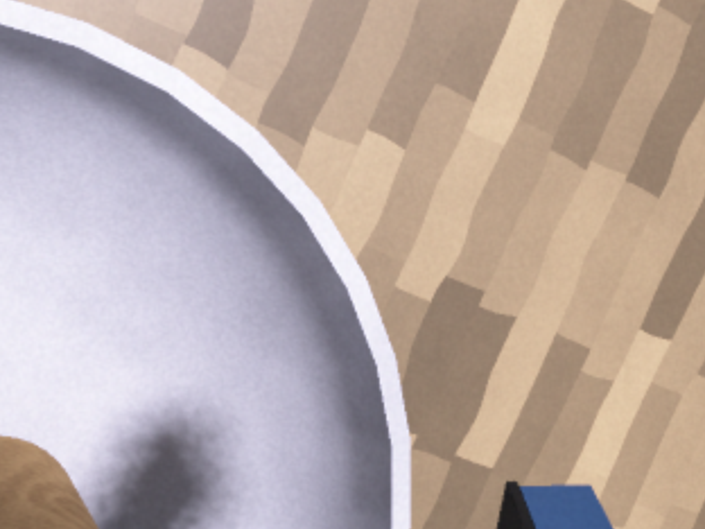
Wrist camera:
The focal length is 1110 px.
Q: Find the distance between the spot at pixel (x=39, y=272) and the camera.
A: The depth is 17.1 cm.
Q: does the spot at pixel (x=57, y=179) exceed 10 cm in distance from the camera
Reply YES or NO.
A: YES
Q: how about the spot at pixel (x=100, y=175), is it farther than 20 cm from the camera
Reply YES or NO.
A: NO
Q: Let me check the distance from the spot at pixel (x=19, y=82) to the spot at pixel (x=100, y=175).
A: About 2.1 cm, straight-line.
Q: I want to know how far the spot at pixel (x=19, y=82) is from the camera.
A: Looks like 14.5 cm.
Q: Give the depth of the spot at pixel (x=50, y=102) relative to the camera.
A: Roughly 14.8 cm.
